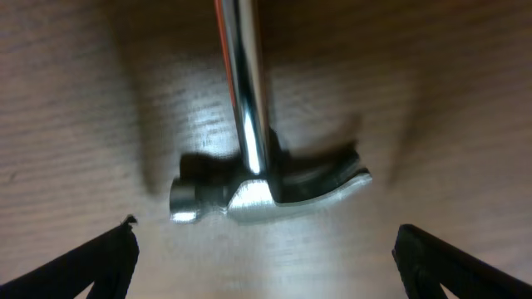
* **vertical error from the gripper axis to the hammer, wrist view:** up by 1.0 in
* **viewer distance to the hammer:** 3.3 in
